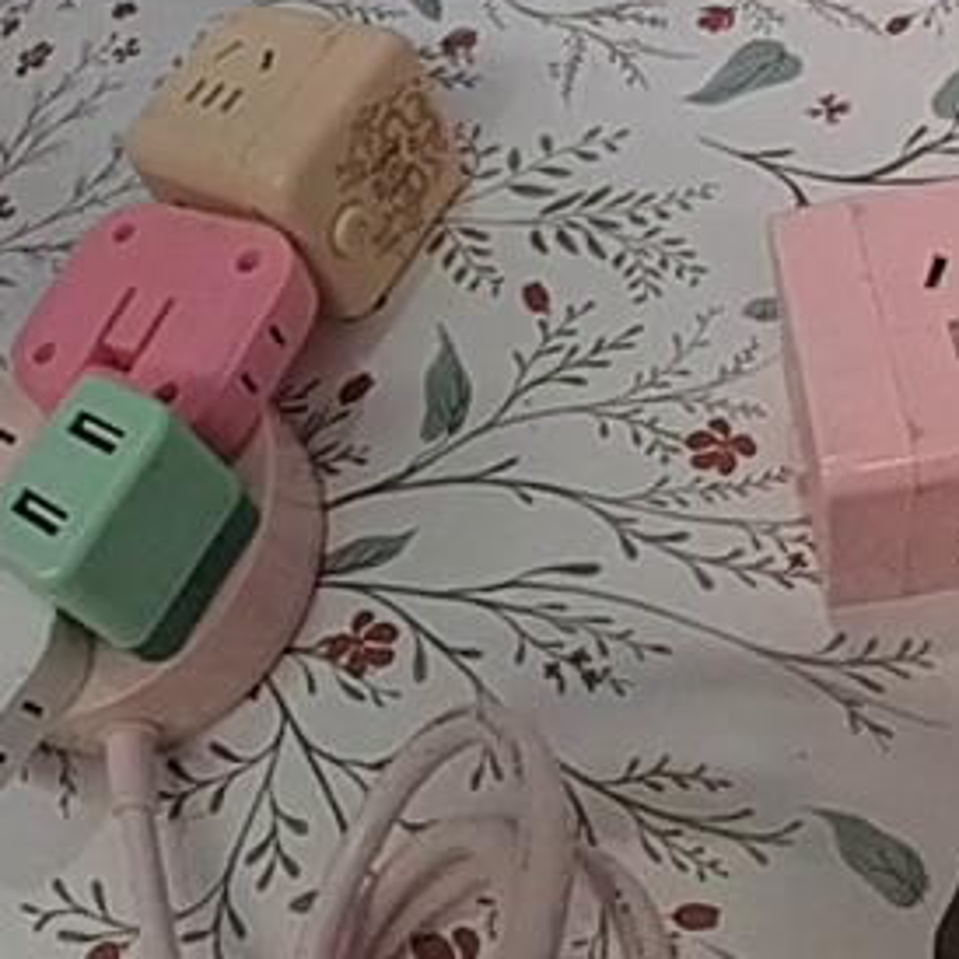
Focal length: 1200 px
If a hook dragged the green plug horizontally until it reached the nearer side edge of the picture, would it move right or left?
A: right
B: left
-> B: left
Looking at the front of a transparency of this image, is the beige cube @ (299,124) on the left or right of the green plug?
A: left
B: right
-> B: right
